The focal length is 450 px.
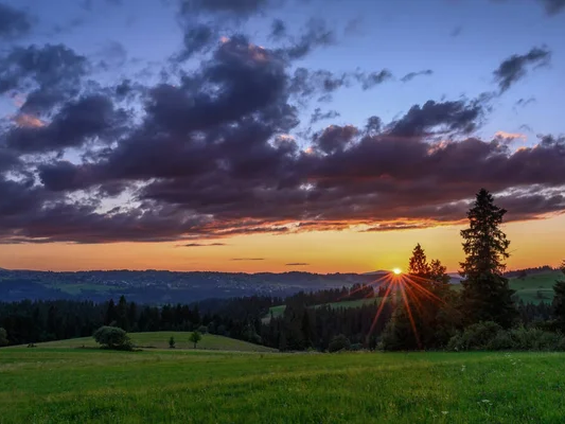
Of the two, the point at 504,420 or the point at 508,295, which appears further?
the point at 508,295

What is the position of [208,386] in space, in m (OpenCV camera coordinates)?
(-2.77, 6.52, 16.78)

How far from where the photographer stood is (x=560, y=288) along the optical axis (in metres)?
43.1

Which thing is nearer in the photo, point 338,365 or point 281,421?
point 281,421

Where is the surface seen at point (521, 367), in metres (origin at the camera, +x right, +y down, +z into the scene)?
(9.32, 6.07, 17.20)

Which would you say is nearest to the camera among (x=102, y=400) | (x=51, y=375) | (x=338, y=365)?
(x=102, y=400)

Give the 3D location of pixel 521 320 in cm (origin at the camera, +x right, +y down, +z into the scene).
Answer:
(2817, 1284, 5199)

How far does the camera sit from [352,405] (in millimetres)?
11204

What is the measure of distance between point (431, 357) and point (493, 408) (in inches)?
970

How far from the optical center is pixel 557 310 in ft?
140

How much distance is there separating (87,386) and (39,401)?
12007 millimetres

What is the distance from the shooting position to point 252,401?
12566mm

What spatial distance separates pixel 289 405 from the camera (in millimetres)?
11631

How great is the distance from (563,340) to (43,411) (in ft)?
116

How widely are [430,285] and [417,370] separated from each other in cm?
4569

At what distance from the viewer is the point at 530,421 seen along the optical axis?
29.4 feet

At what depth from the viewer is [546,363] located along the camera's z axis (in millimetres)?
18556

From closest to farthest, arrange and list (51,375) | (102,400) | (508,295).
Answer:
(102,400) → (51,375) → (508,295)

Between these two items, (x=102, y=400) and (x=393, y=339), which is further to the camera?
(x=393, y=339)

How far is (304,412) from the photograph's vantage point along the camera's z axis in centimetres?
1070

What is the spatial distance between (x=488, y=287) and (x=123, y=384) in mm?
45699

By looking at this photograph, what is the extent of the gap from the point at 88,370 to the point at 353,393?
136 ft

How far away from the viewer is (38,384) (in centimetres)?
3200
